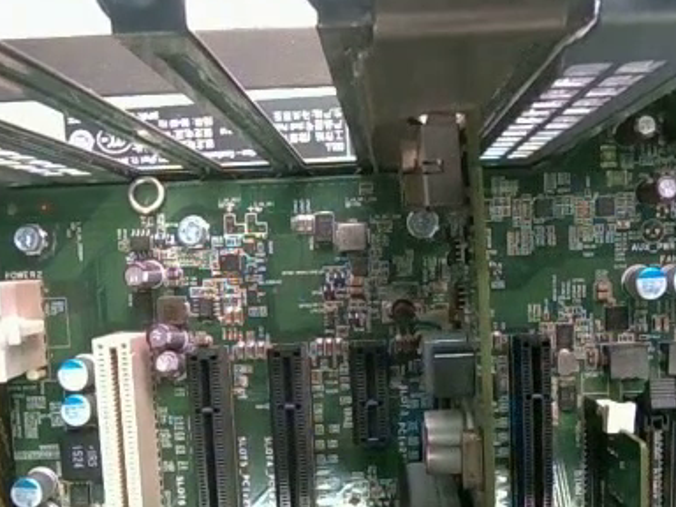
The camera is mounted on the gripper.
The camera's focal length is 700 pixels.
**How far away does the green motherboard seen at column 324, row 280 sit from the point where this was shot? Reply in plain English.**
The camera sees the green motherboard seen at column 324, row 280 at a depth of 0.180 meters.

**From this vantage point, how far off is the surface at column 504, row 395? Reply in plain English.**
The surface at column 504, row 395 appears at a camera distance of 0.176 meters.

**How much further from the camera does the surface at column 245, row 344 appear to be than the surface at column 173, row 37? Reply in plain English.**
The additional distance from the camera to the surface at column 245, row 344, beyond the surface at column 173, row 37, is 0.104 meters.

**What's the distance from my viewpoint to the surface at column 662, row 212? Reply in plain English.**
The surface at column 662, row 212 appears at a camera distance of 0.174 meters.

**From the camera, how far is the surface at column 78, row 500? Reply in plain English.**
The surface at column 78, row 500 lies at roughly 0.182 meters from the camera.

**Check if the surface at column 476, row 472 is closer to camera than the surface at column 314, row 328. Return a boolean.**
True

